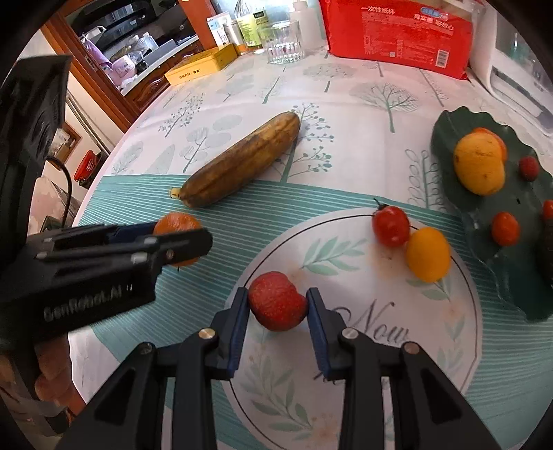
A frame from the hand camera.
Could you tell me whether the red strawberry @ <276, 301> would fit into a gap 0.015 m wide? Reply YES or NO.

NO.

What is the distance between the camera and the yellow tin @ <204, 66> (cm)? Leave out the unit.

35.7

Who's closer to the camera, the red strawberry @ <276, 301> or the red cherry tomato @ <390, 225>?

red strawberry

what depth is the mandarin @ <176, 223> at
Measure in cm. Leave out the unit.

13.6

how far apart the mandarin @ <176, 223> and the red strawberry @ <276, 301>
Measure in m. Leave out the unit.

0.089

